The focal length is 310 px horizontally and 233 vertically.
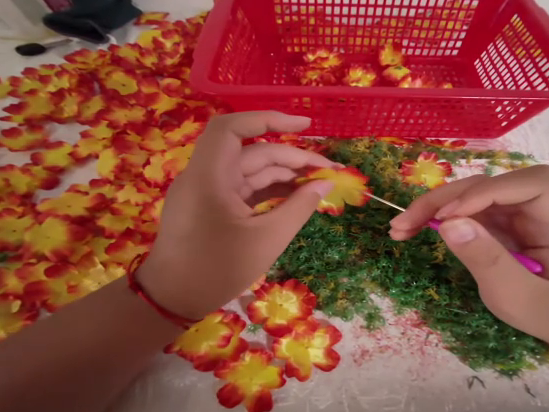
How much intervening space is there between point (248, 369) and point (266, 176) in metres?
0.183

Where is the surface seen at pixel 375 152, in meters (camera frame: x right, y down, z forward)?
(0.099, -0.070, 0.300)

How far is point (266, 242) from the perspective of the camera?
18.4 centimetres

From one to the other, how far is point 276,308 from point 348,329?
0.059 metres

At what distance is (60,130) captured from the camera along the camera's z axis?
394 mm

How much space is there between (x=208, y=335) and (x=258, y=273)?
0.323 feet

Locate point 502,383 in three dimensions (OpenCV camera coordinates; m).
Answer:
(0.163, 0.171, 0.196)

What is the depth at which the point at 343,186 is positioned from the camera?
210 mm

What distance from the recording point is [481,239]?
134mm

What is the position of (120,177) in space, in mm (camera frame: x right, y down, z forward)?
(-142, -35, 328)

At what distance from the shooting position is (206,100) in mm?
340

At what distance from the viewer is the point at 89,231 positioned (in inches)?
11.96

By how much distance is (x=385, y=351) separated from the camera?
22.0 cm

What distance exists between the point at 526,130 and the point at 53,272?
0.504 m

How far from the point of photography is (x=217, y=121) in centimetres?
17.3

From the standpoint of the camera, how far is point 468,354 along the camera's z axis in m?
0.209

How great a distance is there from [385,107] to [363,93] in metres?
0.066
